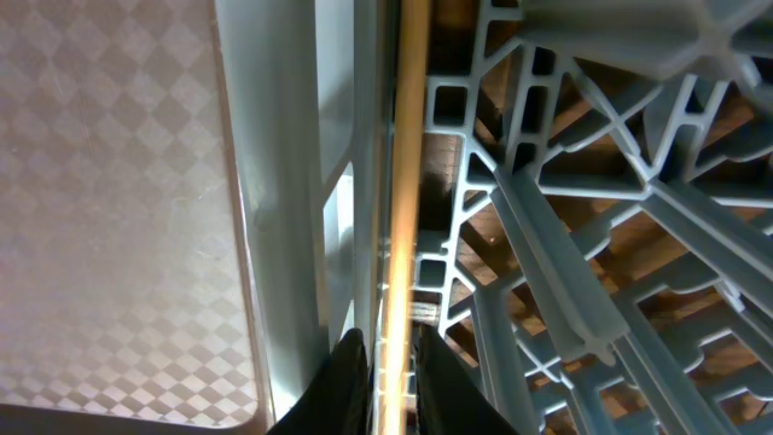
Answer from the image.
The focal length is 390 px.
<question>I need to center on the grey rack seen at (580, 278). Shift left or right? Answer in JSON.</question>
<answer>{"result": "right"}</answer>
